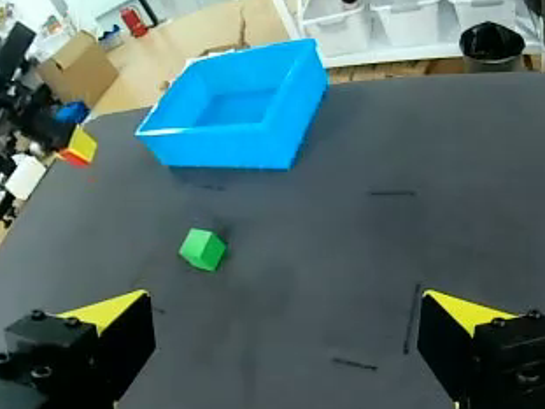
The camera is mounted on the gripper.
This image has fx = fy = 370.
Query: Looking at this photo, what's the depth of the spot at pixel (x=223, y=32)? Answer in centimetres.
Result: Approximately 270.7 centimetres.
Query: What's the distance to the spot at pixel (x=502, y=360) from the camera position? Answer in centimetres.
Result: That's 6.2 centimetres.
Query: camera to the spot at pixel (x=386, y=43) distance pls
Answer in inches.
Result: Close to 57.3 inches.
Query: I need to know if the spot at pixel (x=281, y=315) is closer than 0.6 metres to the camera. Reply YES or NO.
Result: YES
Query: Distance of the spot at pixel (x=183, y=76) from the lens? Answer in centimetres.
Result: The depth is 54.1 centimetres.
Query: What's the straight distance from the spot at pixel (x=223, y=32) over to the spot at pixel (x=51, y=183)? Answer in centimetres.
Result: approx 239.9 centimetres
